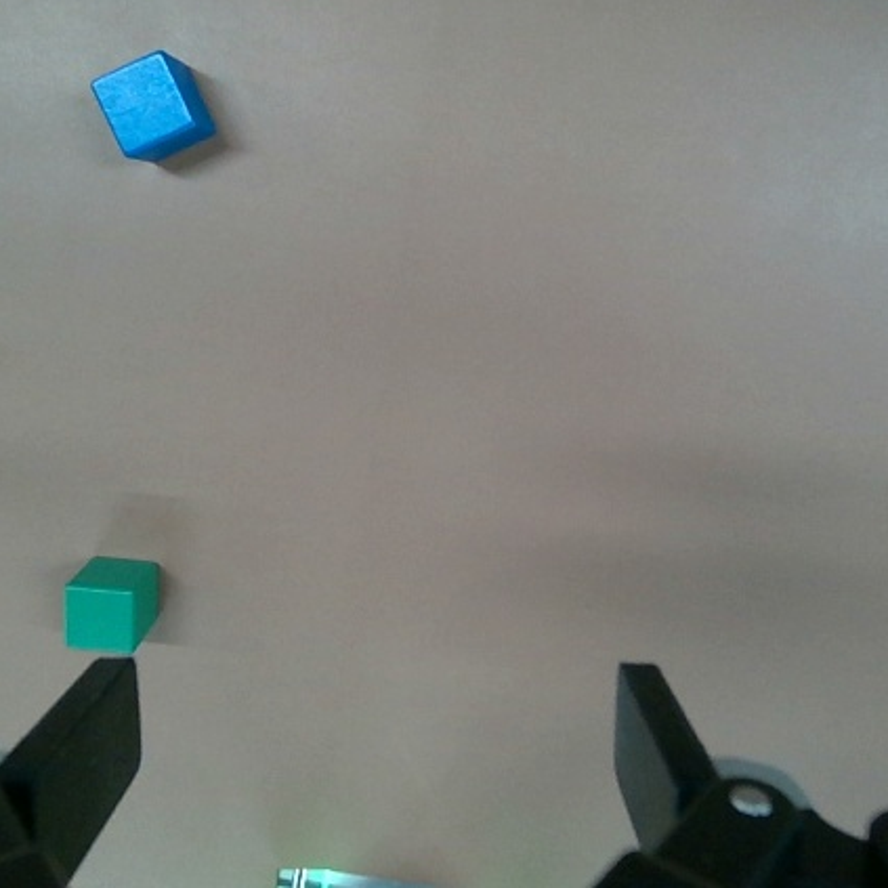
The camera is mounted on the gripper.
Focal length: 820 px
fingers -> the blue block at column 156, row 112: lateral, vertical, depth?
Answer: left 15.8 cm, up 18.7 cm, forward 35.2 cm
